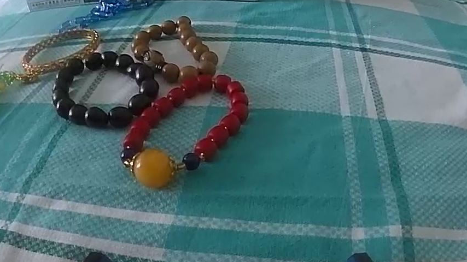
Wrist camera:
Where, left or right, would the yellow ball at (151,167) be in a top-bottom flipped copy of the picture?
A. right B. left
B
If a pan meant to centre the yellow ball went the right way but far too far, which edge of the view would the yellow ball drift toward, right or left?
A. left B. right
B
